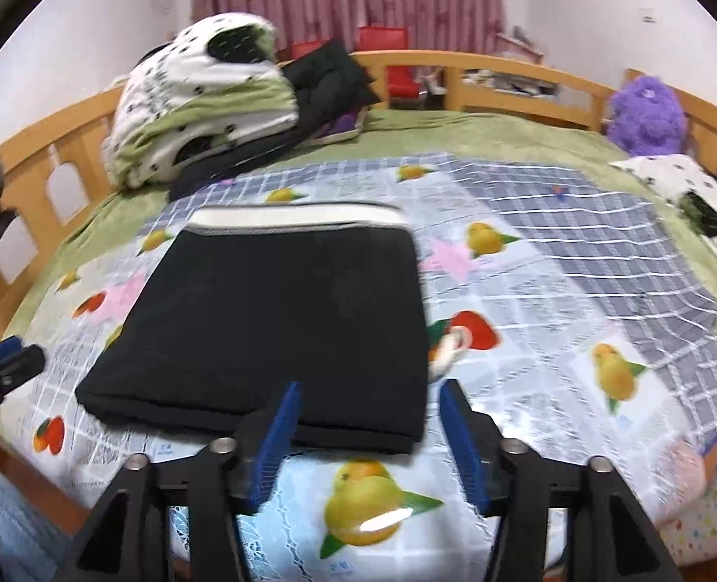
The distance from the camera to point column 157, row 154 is 635 millimetres.
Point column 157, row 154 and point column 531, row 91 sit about 2211 millimetres from each other.
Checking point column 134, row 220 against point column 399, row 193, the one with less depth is point column 399, row 193.
